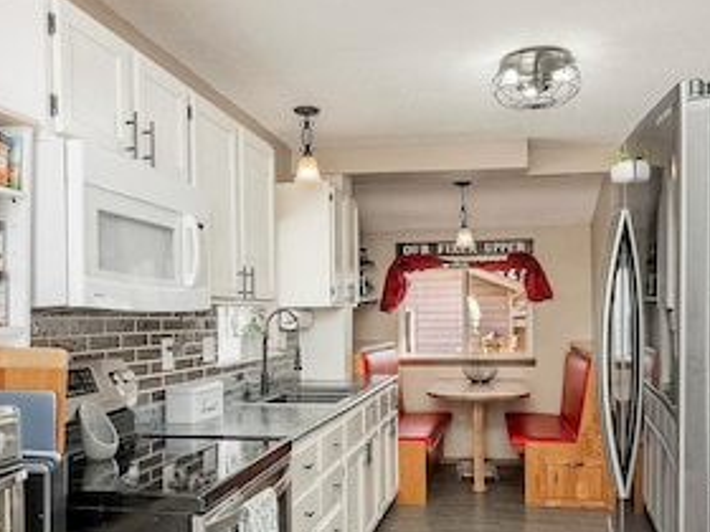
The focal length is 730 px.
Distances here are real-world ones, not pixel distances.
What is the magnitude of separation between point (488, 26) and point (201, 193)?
1.29 metres

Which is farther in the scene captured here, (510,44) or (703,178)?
(510,44)

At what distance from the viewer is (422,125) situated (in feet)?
14.4

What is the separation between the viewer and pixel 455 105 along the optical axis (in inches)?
156

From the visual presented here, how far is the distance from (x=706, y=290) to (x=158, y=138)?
178cm

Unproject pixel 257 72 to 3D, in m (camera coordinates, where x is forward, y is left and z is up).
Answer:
(3.45, 0.45, 0.88)

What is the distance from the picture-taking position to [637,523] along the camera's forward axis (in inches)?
71.1

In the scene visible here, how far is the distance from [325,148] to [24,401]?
3413mm

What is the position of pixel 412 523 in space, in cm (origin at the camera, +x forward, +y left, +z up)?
(471, -37, -171)

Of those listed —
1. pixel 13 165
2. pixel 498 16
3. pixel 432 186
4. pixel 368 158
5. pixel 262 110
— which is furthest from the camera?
pixel 432 186

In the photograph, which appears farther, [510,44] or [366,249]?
[366,249]

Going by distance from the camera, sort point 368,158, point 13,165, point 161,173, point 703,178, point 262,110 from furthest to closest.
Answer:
point 368,158, point 262,110, point 161,173, point 13,165, point 703,178

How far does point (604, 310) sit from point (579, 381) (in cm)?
362

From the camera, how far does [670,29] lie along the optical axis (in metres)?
2.97

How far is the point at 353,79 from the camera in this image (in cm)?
356

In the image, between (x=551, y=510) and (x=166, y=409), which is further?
(x=551, y=510)

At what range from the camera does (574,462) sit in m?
5.12

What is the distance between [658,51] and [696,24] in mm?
285

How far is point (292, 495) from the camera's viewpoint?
259cm

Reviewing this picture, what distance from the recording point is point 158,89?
2514 millimetres

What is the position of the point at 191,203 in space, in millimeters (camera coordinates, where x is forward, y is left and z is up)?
(2598, 575, 209)

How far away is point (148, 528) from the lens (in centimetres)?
176

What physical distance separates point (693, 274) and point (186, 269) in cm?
167
